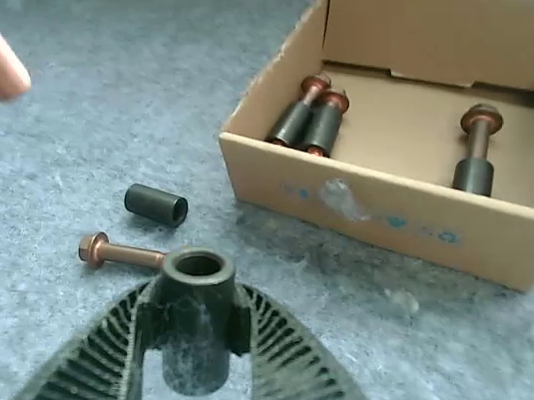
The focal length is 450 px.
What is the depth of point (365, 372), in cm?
19.2
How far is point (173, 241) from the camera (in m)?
0.254
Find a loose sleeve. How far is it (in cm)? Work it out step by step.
Pixel: (156, 205)
Endpoints: (124, 195), (186, 215)
Span in the image = sqrt((186 - 124)^2 + (215 - 195)^2) = 65 px
Actual span ≈ 3.8 cm
Distance = focal length * actual span / span in the image = 450 * 3.8 / 65 = 26.3 cm
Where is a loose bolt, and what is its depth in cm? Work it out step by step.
Pixel: (120, 252)
Endpoints: (79, 250), (161, 251)
Span in the image = sqrt((161 - 79)^2 + (251 - 250)^2) = 82 px
Actual span ≈ 4.5 cm
Distance = focal length * actual span / span in the image = 450 * 4.5 / 82 = 24.7 cm
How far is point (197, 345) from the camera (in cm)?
11.2
